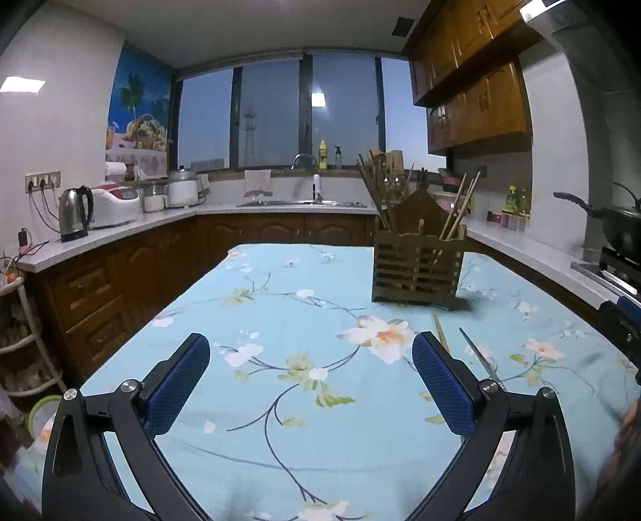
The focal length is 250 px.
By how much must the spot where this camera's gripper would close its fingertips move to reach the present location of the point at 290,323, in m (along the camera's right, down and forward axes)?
(-0.025, 0.047, 0.199)

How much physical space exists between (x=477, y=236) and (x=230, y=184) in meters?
1.82

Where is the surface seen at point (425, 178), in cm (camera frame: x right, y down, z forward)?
(84.3, -61.5, 157.4)

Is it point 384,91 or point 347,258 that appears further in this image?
point 384,91

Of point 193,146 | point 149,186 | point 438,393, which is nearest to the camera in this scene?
point 438,393

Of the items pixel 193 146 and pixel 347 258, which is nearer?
pixel 347 258

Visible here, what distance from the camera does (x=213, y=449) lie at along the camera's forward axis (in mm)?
138

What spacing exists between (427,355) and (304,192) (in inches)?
74.67

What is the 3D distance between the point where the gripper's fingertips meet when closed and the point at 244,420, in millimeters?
117

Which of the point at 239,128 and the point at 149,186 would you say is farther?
the point at 239,128

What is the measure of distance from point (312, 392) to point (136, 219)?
142.3 cm

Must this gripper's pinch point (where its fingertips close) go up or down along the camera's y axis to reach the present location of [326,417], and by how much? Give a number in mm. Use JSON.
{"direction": "down", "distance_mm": 95}

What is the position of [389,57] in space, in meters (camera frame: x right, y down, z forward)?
(0.734, -1.875, 1.576)

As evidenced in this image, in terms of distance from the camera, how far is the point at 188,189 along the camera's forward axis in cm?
167.4

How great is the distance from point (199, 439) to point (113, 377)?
0.436 ft

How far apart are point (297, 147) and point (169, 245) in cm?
133.7

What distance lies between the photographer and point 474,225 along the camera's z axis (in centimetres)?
95.1

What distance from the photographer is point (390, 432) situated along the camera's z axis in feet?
0.52

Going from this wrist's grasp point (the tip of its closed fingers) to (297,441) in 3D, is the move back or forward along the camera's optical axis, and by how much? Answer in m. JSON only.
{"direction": "forward", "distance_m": 0.024}

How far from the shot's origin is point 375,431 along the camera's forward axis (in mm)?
161

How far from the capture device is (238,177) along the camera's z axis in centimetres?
191.5

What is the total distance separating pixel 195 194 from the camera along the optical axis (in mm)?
1767

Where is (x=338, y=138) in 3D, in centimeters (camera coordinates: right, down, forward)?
(25.2, -105.4, 190.4)

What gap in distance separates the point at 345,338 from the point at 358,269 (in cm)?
26.6

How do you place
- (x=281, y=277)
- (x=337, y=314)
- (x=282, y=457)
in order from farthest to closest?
(x=281, y=277)
(x=337, y=314)
(x=282, y=457)

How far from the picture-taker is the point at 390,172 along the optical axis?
5.298 feet

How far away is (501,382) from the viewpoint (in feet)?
0.60
